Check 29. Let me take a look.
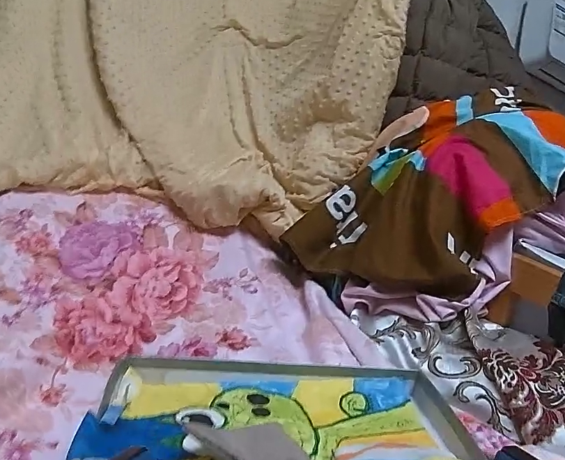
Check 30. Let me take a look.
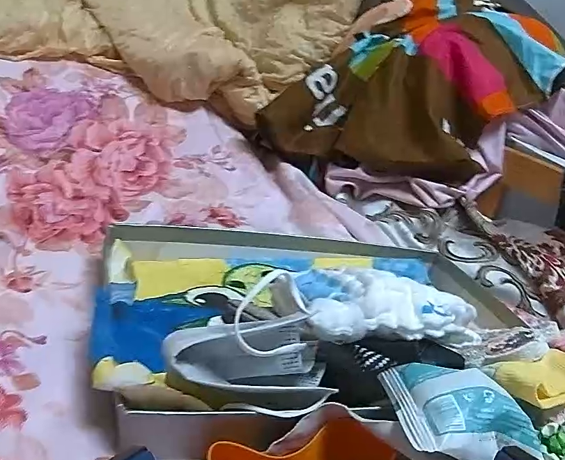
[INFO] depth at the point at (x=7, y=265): 39.1cm
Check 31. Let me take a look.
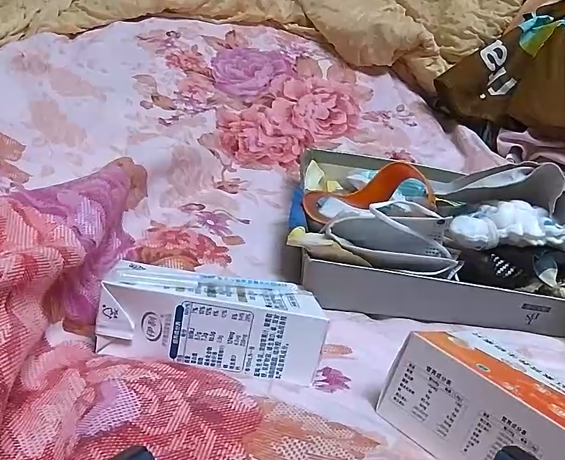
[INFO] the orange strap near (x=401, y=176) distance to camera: 38.2cm
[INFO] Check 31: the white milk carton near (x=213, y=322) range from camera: 24.3cm
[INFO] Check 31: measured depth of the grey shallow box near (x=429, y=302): 34.3cm
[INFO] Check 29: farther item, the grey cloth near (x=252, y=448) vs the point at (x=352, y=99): the point at (x=352, y=99)
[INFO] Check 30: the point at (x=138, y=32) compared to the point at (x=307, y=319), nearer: the point at (x=307, y=319)
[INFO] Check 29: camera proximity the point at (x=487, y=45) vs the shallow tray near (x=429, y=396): the shallow tray near (x=429, y=396)
